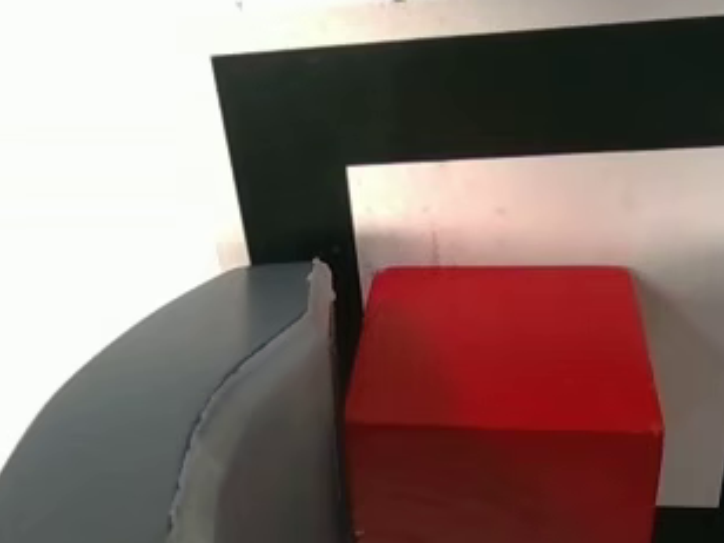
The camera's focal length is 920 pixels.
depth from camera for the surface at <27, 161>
~14.9 cm.
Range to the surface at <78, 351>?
~16.7 cm.
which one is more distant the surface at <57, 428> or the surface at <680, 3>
The surface at <680, 3>.
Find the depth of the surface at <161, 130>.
~14.3 cm.
